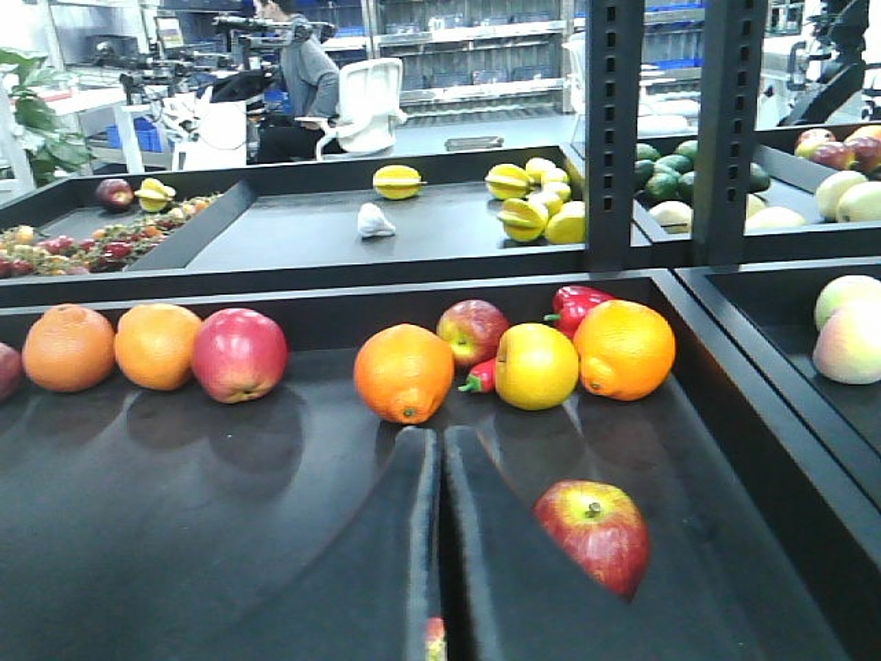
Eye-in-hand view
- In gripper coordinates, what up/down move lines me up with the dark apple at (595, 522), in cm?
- 18.7 centimetres down.
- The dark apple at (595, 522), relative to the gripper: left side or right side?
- Right.
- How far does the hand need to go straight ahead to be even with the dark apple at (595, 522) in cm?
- Approximately 22.5 centimetres.
